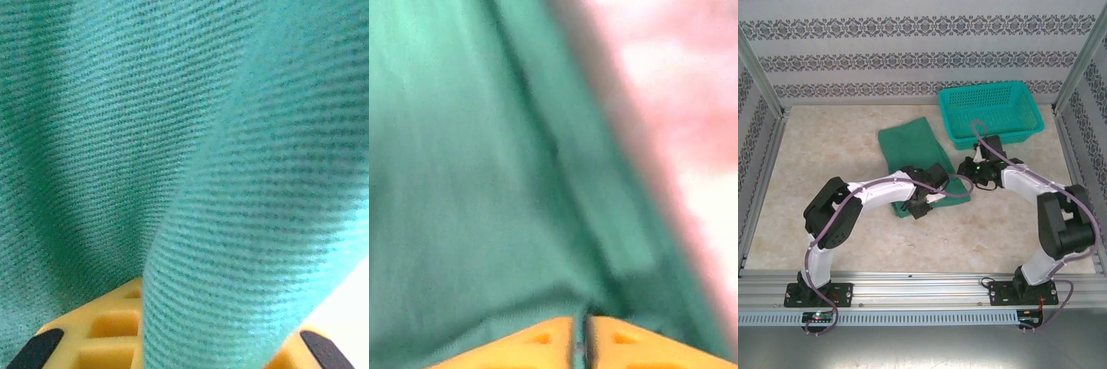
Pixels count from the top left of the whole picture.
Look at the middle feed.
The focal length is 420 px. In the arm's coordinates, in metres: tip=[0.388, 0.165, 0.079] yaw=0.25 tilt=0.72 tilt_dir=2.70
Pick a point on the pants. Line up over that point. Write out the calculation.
Pants: at (401, 186)
Where the gripper would land: (691, 272)
Offset right in the picture ≈ -0.146 m
Offset up in the picture ≈ 0.031 m
Picture right, in the arm's axes = (cos(yaw), sin(yaw)) = (cos(0.25), sin(0.25)) = (0.969, 0.247)
Picture up, in the arm's axes = (-sin(yaw), cos(yaw)) = (-0.247, 0.969)
Move = offset right · picture right + offset up · picture up = -0.146 · (0.969, 0.247) + 0.031 · (-0.247, 0.969) = (-0.149, -0.006) m
Target = tip + move = (0.388, 0.165) + (-0.149, -0.006) = (0.239, 0.159) m
Length of the move = √((-0.149)² + (-0.006)²) = 0.149 m
Lined up already (within 0.02 m)? 0.149 ≥ 0.02, so no
